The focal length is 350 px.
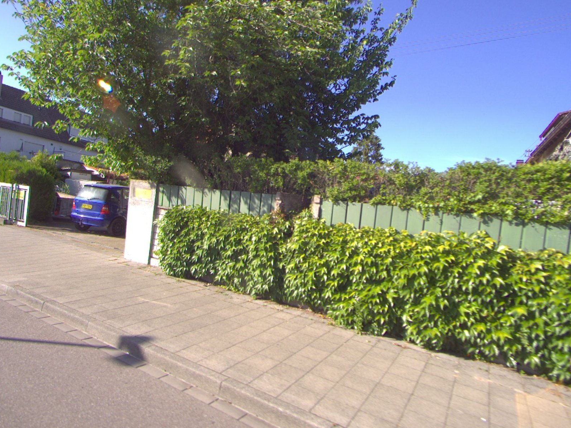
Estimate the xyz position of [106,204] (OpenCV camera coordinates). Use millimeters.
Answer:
(-5499, -273, 10578)

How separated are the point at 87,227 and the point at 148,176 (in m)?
6.21

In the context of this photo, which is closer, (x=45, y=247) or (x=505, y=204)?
(x=505, y=204)

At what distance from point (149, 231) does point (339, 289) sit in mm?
4264

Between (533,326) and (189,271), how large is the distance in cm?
516

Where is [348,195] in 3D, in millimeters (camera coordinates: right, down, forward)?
(917, -261, 5203)

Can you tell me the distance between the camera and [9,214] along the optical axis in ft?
35.2

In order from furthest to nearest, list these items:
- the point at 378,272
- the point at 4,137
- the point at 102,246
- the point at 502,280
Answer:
the point at 4,137 > the point at 102,246 > the point at 378,272 > the point at 502,280

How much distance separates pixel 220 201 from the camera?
253 inches

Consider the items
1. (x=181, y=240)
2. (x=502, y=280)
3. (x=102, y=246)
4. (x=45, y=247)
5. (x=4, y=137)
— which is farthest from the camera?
(x=4, y=137)

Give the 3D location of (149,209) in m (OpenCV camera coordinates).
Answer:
(-2.82, -0.09, 7.21)

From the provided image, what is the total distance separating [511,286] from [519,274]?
0.50ft

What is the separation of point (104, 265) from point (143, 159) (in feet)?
7.18

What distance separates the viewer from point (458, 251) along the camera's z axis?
4.40 metres

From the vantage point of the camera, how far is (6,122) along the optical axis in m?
35.1

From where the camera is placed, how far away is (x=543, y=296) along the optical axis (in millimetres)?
3856

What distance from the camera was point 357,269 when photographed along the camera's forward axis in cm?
474

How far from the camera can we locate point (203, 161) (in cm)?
727

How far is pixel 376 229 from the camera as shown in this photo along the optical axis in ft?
16.5

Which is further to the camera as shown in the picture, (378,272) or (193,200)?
(193,200)

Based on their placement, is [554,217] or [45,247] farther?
[45,247]

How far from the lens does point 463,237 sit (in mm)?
4350

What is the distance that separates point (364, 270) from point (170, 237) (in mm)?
3686
